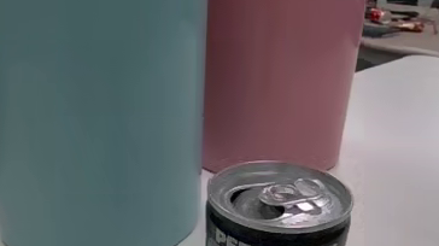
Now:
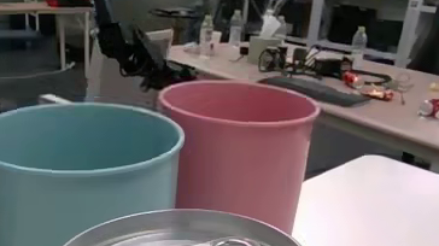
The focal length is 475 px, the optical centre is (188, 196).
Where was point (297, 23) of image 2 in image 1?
out of view
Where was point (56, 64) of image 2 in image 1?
hidden
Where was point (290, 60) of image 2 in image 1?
hidden
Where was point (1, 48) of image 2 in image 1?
hidden
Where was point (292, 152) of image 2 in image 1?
out of view
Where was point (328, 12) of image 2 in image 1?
out of view
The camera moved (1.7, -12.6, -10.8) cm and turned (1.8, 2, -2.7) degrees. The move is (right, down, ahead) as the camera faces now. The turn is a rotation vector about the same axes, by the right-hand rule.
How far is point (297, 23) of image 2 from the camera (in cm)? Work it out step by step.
Match in image 1: out of view, so can't triangulate
Depth by eye: about 741.9 cm
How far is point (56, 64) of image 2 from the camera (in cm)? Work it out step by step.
Match in image 1: hidden, so can't triangulate
Depth by eye: about 551.0 cm
